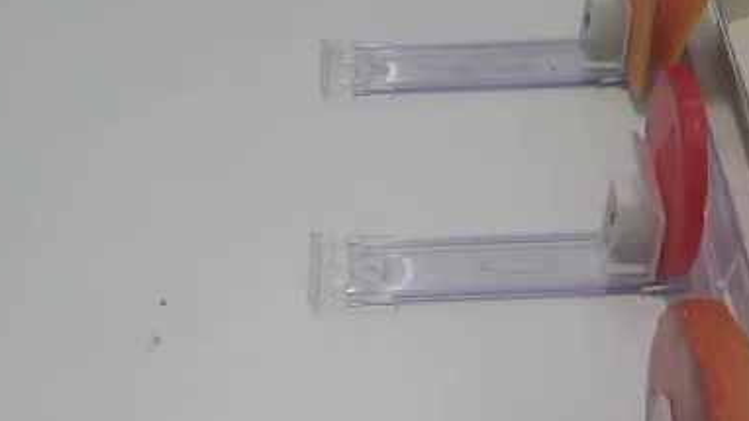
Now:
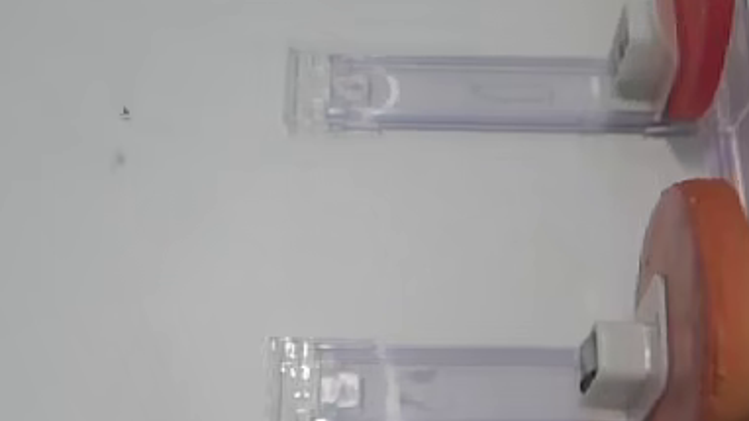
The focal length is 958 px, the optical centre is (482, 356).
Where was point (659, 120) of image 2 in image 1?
[654, 279]
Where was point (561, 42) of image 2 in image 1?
[559, 221]
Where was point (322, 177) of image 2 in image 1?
[343, 346]
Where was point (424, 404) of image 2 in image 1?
out of view
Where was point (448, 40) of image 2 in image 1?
[455, 225]
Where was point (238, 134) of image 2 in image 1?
[265, 314]
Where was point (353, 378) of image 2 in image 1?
out of view
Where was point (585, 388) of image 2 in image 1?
out of view
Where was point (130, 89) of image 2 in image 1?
[167, 283]
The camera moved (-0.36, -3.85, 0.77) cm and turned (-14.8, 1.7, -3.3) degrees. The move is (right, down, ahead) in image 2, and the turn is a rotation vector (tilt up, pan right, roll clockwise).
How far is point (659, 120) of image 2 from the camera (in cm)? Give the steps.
Match in image 1: (654, 279)
Lens distortion: small
Without the rotation = (654, 279) rotated by (14.8, -1.7, 3.3) degrees = (645, 30)
Parallax in y = 30 − 120 = -90 px
Pixels from centre = 30 − 356 = -326 px
Depth = (focal length × move down − pixels from centre × move ahead) / parallax = (958 × (-3.85) − (-326) × 0.77) / (-90) = (-3688.3 − (-251.02)) / (-90) = -3437.28 / (-90) = 38.2 cm
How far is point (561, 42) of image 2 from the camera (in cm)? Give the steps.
Match in image 1: (559, 221)
Lens distortion: small
Without the rotation = (559, 221) rotated by (14.8, -1.7, 3.3) degrees = (551, -42)
Parallax in y = -42 − 42 = -84 px
Pixels from centre = -42 − 356 = -398 px
Depth = (focal length × move down − pixels from centre × move ahead) / parallax = (958 × (-3.85) − (-398) × 0.77) / (-84) = (-3688.3 − (-306.46)) / (-84) = -3381.84 / (-84) = 40.3 cm
